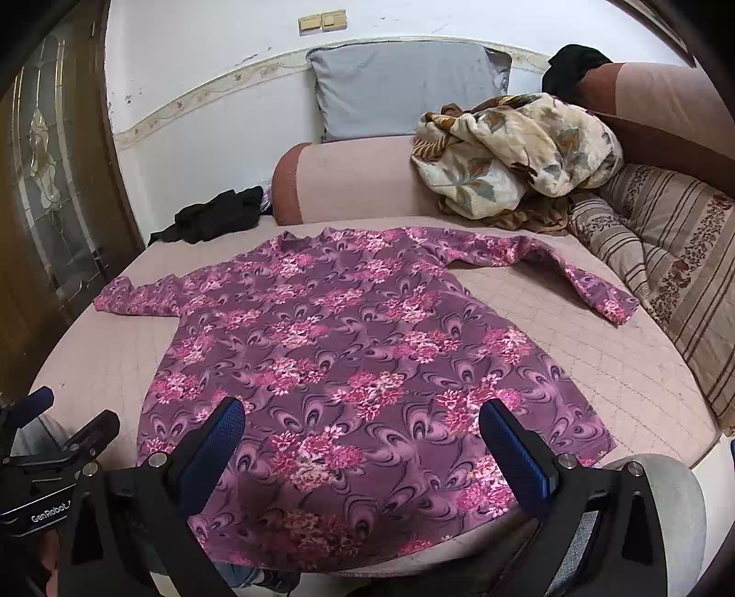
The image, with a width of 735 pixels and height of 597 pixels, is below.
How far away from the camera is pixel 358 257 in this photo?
1.476ft

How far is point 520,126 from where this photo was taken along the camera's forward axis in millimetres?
415

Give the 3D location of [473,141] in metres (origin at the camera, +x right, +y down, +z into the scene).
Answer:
(0.244, -0.385, 0.498)

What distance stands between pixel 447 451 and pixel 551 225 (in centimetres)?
57.3

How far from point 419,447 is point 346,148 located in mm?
758

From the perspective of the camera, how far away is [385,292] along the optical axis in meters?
0.392

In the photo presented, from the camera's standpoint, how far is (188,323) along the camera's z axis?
35.9cm

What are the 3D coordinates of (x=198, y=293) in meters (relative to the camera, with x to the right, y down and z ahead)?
(-0.284, -0.038, 0.423)

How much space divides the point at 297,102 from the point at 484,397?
1028 mm

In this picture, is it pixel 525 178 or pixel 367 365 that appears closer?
pixel 367 365

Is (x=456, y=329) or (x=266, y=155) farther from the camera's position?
(x=266, y=155)

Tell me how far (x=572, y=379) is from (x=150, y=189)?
152.6 cm

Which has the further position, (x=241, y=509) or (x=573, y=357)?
(x=573, y=357)

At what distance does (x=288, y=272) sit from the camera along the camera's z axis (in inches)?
17.61

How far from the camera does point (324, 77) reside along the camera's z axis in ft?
2.073

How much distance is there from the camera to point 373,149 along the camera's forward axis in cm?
67.0

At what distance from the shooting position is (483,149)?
0.498 metres
